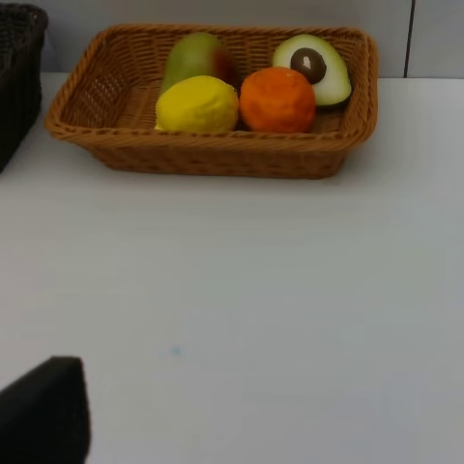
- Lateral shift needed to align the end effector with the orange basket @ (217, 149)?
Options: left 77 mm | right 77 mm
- left 77 mm
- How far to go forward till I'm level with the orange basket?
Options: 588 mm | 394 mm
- 394 mm
